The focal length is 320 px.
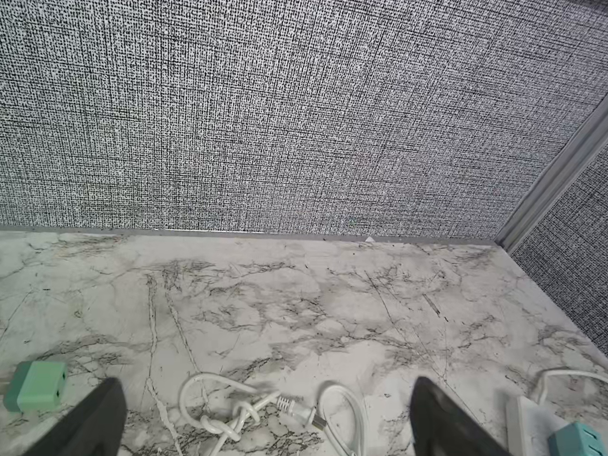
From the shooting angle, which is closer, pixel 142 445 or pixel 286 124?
pixel 142 445

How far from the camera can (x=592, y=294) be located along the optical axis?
697 mm

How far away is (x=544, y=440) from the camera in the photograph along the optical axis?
46.1 centimetres

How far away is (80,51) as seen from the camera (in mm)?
359

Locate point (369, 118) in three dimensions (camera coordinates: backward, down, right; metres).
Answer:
(-0.542, -0.171, 0.105)

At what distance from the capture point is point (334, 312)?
50.6 centimetres

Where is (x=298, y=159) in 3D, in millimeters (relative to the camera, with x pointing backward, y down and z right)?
(-550, -111, -12)

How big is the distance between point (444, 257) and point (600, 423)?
296 mm

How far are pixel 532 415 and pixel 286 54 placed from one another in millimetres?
557

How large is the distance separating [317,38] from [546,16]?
0.356m

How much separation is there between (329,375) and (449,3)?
50.4 cm

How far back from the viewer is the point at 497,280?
68.5 cm

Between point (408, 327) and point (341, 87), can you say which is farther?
point (408, 327)

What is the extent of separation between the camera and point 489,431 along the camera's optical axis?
17.73 inches

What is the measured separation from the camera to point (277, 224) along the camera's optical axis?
2.047ft

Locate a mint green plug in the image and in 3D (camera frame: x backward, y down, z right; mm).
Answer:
(35, 384), at (-295, 148, -271)

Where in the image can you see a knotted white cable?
(239, 414)

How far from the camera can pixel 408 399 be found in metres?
0.444

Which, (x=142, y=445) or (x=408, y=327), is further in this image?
(x=408, y=327)
